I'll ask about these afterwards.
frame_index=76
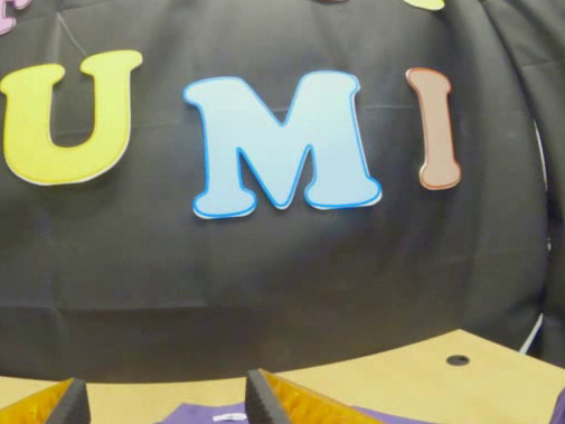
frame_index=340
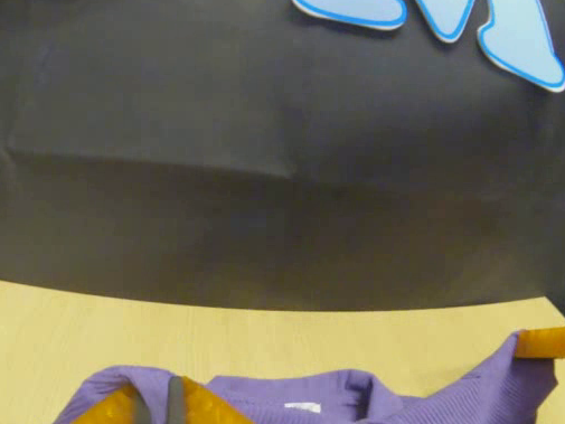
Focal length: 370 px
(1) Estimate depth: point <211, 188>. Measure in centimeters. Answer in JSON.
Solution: {"answer_cm": 37.5}
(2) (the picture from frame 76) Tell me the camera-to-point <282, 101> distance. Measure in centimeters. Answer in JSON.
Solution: {"answer_cm": 77.2}
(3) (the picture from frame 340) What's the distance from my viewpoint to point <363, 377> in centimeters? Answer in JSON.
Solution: {"answer_cm": 33.5}
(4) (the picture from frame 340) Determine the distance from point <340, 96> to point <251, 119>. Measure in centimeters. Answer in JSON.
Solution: {"answer_cm": 10.1}
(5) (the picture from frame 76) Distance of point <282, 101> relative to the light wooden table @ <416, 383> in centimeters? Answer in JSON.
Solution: {"answer_cm": 73.2}
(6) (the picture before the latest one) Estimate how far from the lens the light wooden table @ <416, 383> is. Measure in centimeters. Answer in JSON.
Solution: {"answer_cm": 62.6}
